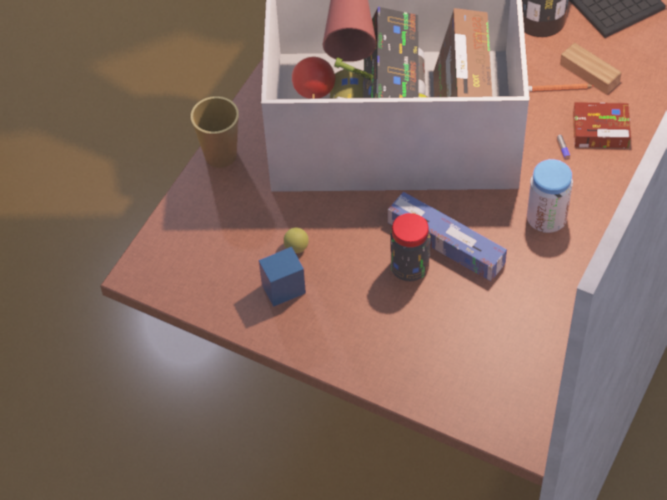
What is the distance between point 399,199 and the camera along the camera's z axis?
2.429 m

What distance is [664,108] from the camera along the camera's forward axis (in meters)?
2.567

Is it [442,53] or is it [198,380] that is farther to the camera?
[198,380]

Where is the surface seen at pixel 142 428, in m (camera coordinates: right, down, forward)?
(-0.374, 0.351, 3.030)

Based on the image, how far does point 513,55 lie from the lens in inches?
98.54

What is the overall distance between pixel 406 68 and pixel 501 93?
235mm

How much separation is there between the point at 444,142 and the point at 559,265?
26.1 cm

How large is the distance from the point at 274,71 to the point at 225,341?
469 millimetres

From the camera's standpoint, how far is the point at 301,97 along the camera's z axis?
8.538 ft

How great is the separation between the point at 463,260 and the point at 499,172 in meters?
0.164

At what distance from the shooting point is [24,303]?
126.29 inches

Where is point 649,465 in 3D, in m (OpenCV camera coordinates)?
(0.603, 0.412, 2.949)

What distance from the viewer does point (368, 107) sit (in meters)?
2.319

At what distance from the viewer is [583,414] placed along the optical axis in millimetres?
2144

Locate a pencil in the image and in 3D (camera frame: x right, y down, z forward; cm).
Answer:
(559, 87), at (37.9, -27.4, 259.1)

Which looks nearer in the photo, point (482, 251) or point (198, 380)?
point (482, 251)

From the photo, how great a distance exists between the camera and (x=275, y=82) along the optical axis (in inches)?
99.67

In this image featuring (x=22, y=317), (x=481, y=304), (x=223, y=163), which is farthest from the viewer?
(x=22, y=317)

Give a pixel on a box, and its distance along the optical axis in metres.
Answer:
[453,238], 2.383 metres
